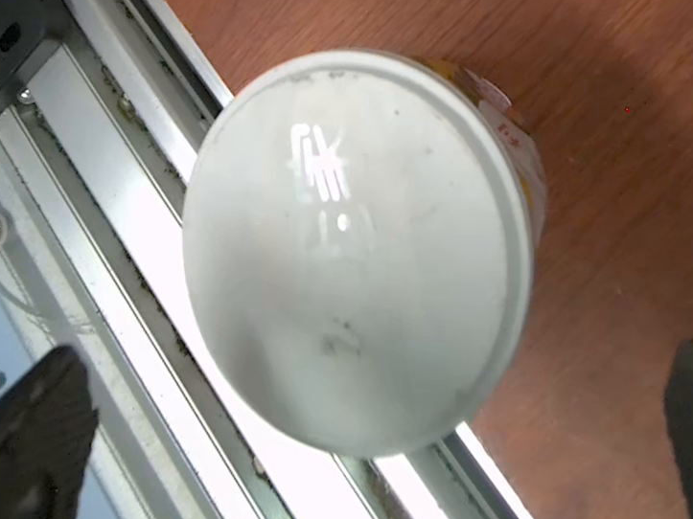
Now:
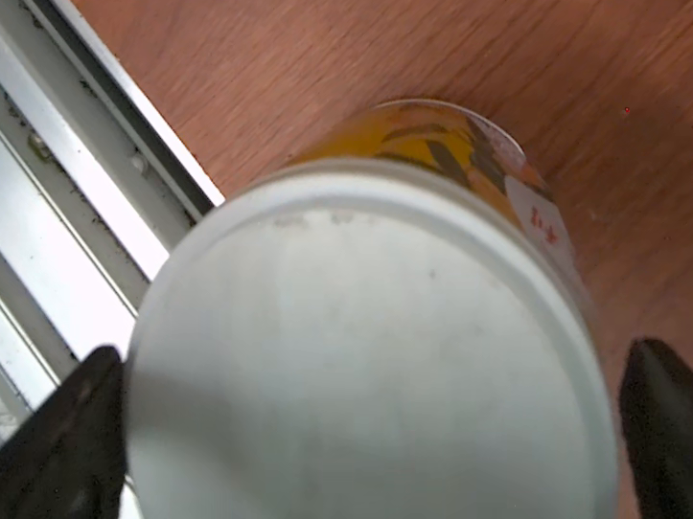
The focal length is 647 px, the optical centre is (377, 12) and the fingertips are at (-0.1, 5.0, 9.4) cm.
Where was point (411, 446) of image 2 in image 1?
[380, 238]
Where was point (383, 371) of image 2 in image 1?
[362, 181]
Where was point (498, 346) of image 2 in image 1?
[442, 162]
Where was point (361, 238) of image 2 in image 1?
[349, 88]
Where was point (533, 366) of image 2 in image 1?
[466, 177]
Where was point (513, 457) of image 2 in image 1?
[451, 244]
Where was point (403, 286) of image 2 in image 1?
[376, 121]
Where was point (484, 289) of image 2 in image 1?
[432, 121]
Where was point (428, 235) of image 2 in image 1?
[395, 85]
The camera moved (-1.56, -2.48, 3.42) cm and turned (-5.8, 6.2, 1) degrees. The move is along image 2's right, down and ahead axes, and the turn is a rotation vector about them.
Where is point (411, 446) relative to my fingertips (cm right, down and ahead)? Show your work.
Same point in image 1: (380, 238)
Lens distortion: small
Without the rotation = (380, 238) rotated by (5.8, -6.2, -1) degrees = (314, 168)
Parallax in y = 168 − 446 = -278 px
Pixels from centre = 168 − 12 = 156 px
Depth = (focal length × move down − pixels from centre × move ahead) ÷ parallax = (647 × (-2.48) − 156 × 3.42) ÷ (-278) = (-1604.56 − 533.52) ÷ (-278) = -2138.08 ÷ (-278) = 7.7 cm
Right of the camera ≈ 0.4 cm
Down from the camera ≈ 4.8 cm
Offset = (right, down, depth) − fingertips = (0.4, 4.8, 7.7) − (-0.1, 5.0, 9.4) = (0.5, -0.2, -1.7) cm
Between the fingers? yes
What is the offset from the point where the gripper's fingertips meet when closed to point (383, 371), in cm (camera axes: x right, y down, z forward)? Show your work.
Same point in image 1: (362, 181)
Lens distortion: small
Without the rotation = (362, 181) rotated by (5.8, -6.2, -1) degrees = (295, 114)
Parallax in y = 114 − 371 = -257 px
Pixels from centre = 114 − 12 = 102 px
Depth = (focal length × move down − pixels from centre × move ahead) ÷ parallax = (647 × (-2.48) − 102 × 3.42) ÷ (-257) = (-1604.56 − 348.84) ÷ (-257) = -1953.4 ÷ (-257) = 7.6 cm
Right of the camera ≈ 0.1 cm
Down from the camera ≈ 4.0 cm
Offset = (right, down, depth) − fingertips = (0.1, 4.0, 7.6) − (-0.1, 5.0, 9.4) = (0.2, -1.0, -1.8) cm
Between the fingers? no
